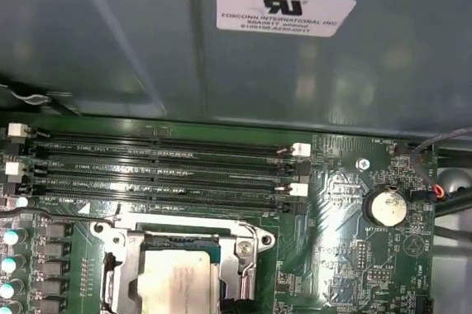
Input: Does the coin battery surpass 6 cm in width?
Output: no
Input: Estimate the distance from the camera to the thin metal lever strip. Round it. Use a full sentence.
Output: From the viewpoint of this photo, the thin metal lever strip is 18 cm away.
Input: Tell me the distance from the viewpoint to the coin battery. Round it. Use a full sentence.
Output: The coin battery lies at roughly 18 cm from the camera.
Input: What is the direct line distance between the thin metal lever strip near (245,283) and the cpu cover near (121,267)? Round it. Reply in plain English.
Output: Straight-line distance, the thin metal lever strip to the cpu cover: 7 cm.
